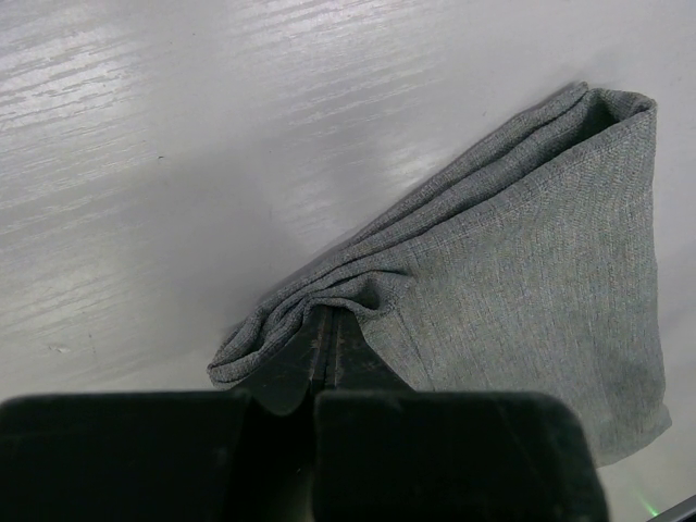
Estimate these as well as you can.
Which has the larger distance to the camera, the surface at <107, 227> or the surface at <493, 233>?
surface at <493, 233>

Which has the larger distance to the camera, the surface at <622, 308> or the surface at <647, 160>?
surface at <622, 308>

Which has the larger distance to the camera, the surface at <333, 113> or the surface at <60, 42>?
surface at <333, 113>

If I'm looking through this camera, how far away is the surface at <411, 299> (millimetres)?
161

